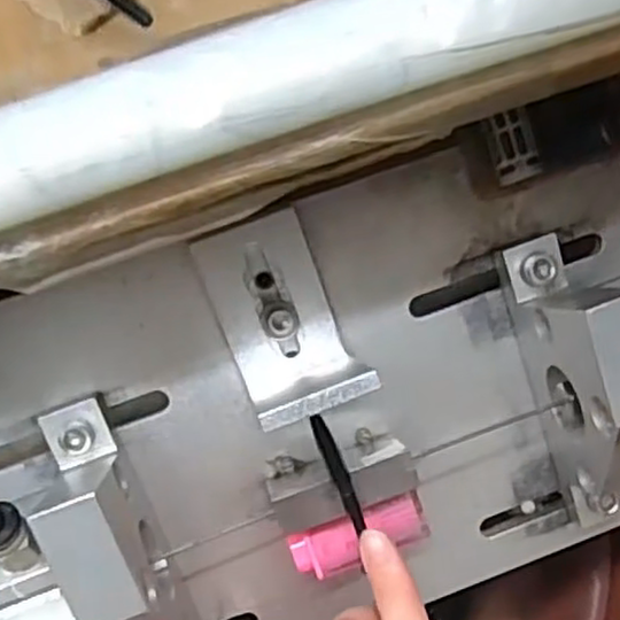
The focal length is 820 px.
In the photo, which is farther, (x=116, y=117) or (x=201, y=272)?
(x=201, y=272)

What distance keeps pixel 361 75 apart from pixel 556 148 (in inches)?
4.26

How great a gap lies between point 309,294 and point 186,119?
0.324ft

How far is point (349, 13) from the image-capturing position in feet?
0.672

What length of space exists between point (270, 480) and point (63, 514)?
8.8 centimetres

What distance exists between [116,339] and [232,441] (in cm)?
5.3

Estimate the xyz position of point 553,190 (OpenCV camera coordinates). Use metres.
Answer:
(0.089, -0.042, 0.302)

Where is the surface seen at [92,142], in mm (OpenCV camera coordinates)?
(-49, -37, 201)

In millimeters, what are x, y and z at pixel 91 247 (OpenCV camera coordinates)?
(-54, -14, 214)

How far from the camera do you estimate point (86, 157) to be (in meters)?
0.201

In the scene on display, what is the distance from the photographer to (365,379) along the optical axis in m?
0.236

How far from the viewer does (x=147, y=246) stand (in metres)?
0.219

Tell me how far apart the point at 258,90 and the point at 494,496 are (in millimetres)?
178

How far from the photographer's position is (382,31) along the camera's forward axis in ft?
0.670

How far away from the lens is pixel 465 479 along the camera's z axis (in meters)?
0.304

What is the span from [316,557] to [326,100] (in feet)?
0.495

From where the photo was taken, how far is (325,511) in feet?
0.875

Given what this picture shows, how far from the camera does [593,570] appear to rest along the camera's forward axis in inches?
19.41

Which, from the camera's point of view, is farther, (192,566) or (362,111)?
(192,566)

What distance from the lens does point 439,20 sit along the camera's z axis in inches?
8.05

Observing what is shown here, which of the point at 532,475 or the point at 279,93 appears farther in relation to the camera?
the point at 532,475
